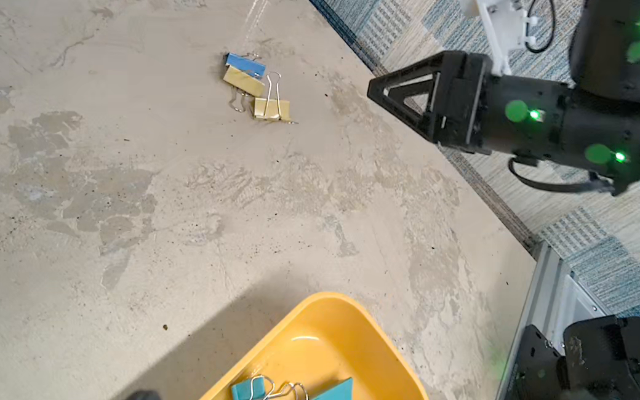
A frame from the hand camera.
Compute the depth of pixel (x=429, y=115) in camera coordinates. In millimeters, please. about 319 mm
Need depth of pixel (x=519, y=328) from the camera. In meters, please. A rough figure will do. about 0.57 m
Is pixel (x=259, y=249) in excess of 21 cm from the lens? yes
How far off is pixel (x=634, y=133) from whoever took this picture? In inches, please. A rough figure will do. about 10 in
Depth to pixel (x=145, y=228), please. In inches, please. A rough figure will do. about 16 in
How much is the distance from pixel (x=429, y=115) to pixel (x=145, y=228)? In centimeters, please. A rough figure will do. about 27 cm
